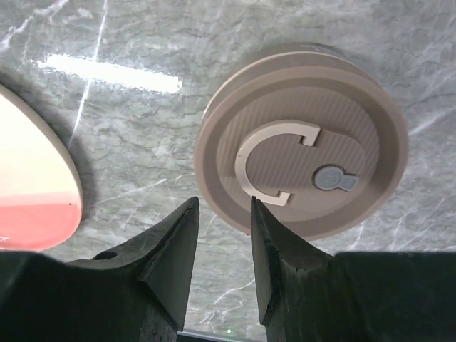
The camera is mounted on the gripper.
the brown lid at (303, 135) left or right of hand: Right
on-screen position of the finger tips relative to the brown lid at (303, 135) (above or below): Below
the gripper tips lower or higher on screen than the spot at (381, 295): Higher
